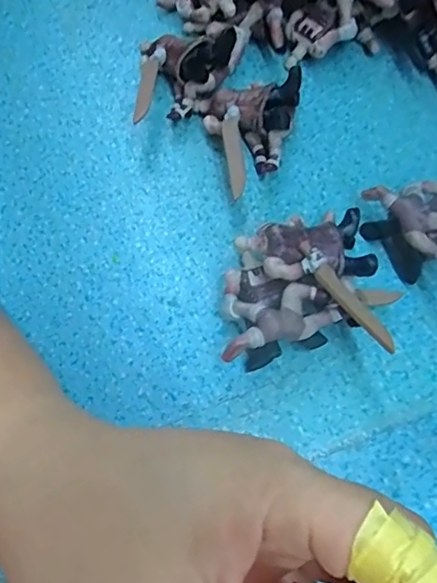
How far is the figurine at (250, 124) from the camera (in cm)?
27.5
